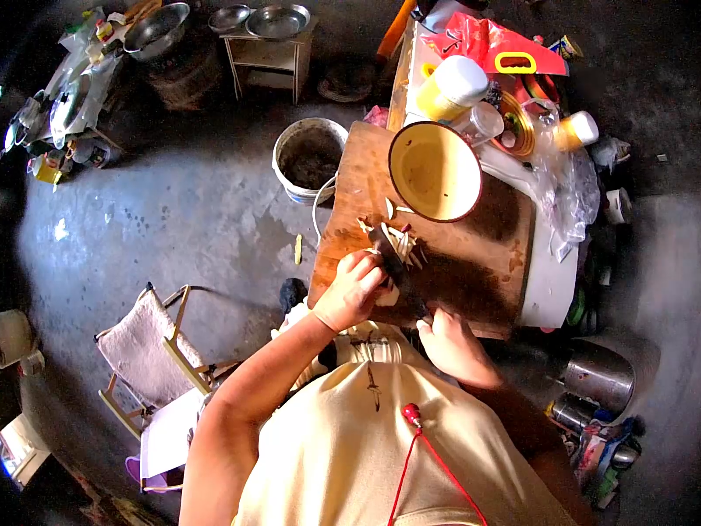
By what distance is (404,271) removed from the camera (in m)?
0.48

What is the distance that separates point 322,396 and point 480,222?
0.46 metres

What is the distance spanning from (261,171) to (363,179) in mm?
995

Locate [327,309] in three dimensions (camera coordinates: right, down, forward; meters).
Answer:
(-0.035, 0.071, 0.409)

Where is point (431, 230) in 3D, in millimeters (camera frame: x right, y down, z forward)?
(153, -62, 493)

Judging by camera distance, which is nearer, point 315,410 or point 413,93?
point 315,410

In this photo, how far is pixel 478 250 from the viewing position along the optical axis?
1.705 ft

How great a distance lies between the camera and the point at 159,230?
118.2cm

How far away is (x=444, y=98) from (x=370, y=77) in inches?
47.37

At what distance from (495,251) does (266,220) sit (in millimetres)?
1065

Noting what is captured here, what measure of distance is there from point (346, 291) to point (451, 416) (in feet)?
0.76

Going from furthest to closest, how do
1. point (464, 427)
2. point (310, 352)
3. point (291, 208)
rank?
point (291, 208)
point (310, 352)
point (464, 427)

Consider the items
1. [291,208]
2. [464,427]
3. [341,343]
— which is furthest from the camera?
[291,208]

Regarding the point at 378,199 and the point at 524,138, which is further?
the point at 524,138

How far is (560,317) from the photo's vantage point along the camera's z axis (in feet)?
2.00

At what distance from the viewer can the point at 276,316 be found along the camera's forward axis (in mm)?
1316

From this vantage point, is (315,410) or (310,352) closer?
(315,410)

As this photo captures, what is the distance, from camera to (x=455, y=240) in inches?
19.89

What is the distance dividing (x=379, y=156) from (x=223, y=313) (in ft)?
3.86

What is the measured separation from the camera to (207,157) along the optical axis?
1228 millimetres

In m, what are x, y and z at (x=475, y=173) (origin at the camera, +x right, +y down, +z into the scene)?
(0.223, -0.163, 0.431)

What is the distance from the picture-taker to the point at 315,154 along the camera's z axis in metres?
1.13

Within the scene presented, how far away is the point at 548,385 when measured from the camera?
6.698 ft
